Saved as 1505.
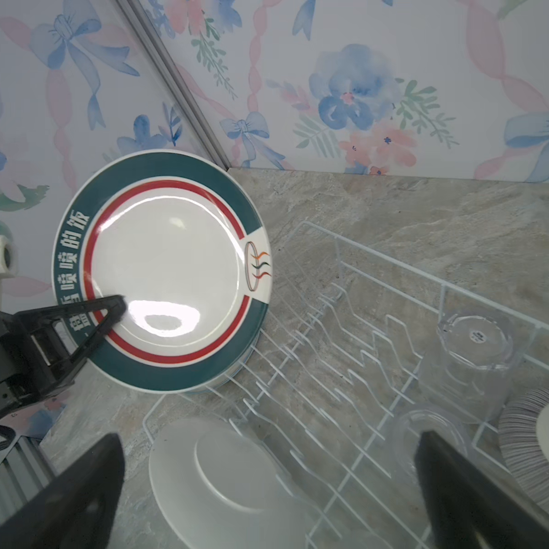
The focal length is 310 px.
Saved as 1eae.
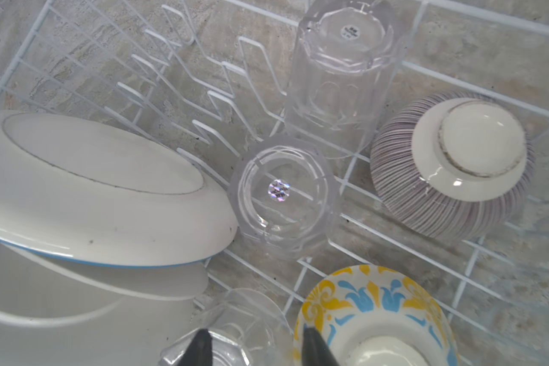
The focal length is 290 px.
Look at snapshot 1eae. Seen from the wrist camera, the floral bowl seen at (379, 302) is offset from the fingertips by 8.6 cm to the right.
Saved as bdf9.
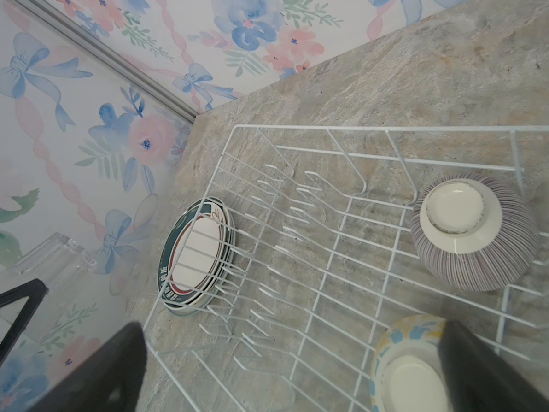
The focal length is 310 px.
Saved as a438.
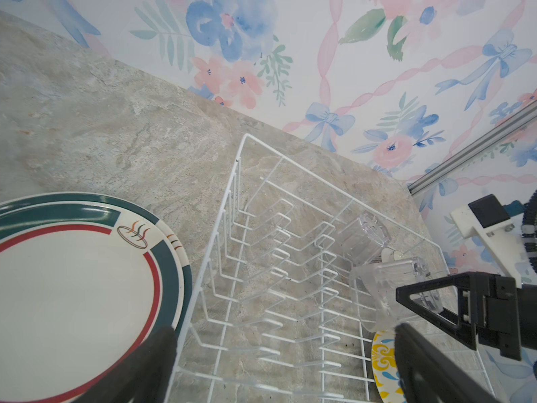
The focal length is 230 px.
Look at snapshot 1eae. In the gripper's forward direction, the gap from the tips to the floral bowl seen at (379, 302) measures 7.7 cm.
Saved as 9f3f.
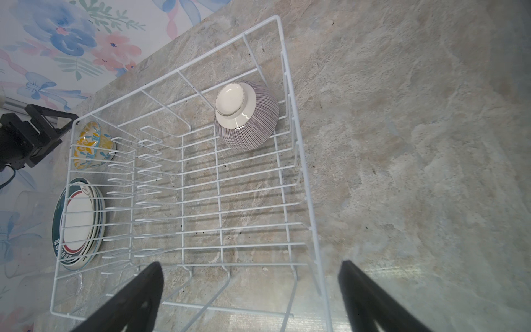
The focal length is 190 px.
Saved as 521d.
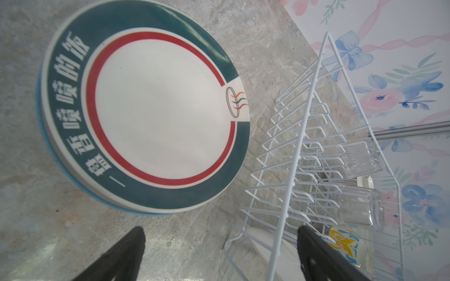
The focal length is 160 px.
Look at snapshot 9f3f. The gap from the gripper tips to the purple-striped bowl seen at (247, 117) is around 20.9 cm.
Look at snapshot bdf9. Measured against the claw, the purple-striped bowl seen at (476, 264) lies right.
